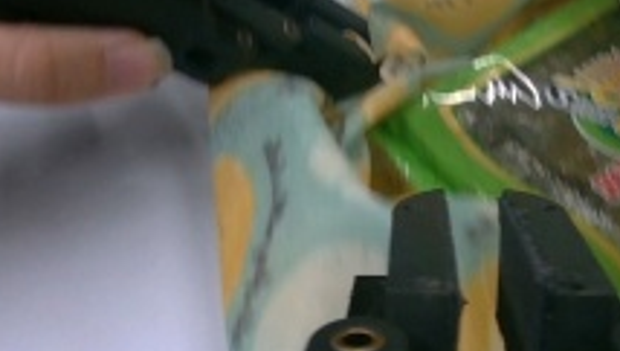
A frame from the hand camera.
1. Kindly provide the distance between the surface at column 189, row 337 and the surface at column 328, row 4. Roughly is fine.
117 mm
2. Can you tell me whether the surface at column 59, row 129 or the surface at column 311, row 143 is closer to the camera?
the surface at column 311, row 143
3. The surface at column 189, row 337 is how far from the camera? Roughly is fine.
205 mm
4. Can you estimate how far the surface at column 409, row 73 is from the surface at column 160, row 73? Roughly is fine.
81 mm
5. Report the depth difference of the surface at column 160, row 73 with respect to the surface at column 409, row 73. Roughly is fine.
-29 mm
